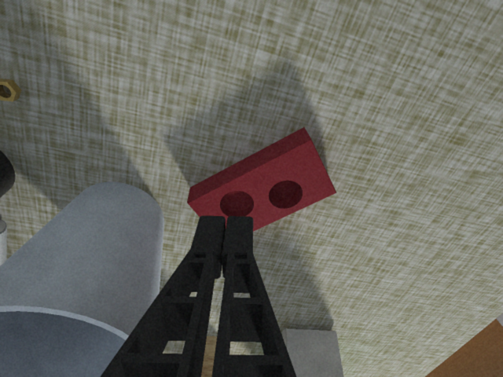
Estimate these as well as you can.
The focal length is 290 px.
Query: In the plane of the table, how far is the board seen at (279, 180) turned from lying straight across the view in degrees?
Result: 29 deg
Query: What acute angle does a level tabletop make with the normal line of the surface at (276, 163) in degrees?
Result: 90 deg
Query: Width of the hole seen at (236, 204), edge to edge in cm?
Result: 2.1 centimeters
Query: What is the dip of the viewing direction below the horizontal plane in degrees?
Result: 56 deg
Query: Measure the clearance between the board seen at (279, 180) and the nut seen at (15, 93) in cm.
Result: 10.1 centimeters
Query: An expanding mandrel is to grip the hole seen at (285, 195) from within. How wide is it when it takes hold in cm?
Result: 2.1 centimeters
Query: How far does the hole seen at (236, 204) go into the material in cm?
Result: 0.7 centimeters
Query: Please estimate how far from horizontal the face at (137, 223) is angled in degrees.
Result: 82 deg
